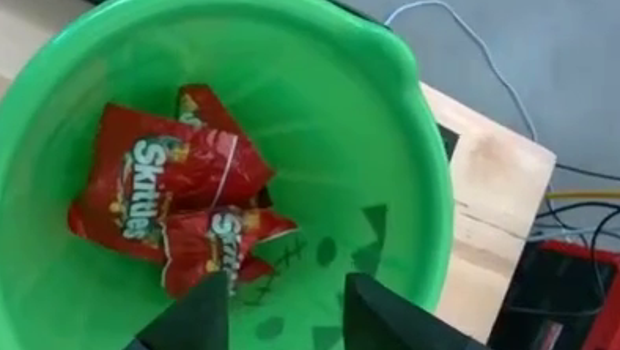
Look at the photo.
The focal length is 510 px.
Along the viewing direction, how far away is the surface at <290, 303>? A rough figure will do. 249 mm
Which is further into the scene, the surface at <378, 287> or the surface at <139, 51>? the surface at <139, 51>
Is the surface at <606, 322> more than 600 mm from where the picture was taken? yes
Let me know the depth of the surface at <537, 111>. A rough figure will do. 1549 mm
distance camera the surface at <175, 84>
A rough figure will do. 241 mm
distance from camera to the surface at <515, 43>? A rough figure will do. 1492 mm
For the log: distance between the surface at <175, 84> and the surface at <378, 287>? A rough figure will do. 175 mm
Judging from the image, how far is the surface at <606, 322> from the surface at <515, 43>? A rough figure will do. 753 mm
